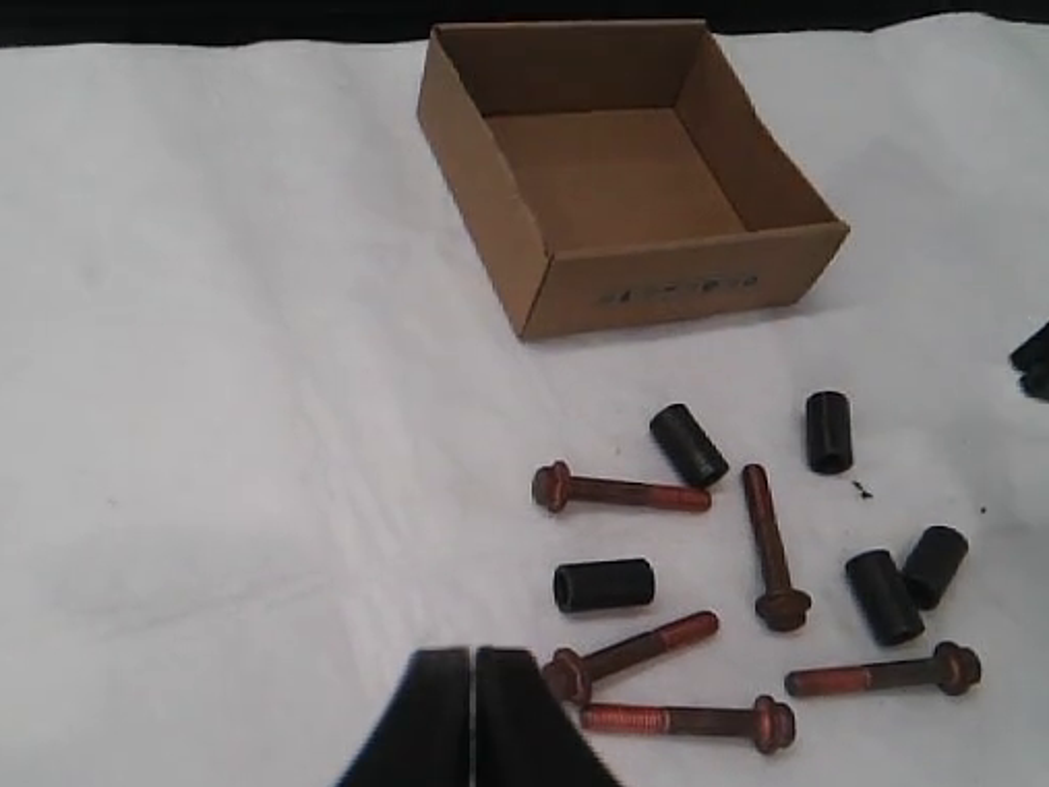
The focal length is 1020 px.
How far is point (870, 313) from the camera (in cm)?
50.2
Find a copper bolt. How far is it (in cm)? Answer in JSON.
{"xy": [557, 485], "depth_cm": 39.0}
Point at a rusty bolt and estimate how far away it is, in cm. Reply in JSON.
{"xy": [952, 667], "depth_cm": 38.3}
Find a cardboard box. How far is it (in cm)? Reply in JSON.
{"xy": [621, 185], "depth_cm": 51.5}
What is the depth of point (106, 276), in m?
0.421
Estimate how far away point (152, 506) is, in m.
0.371
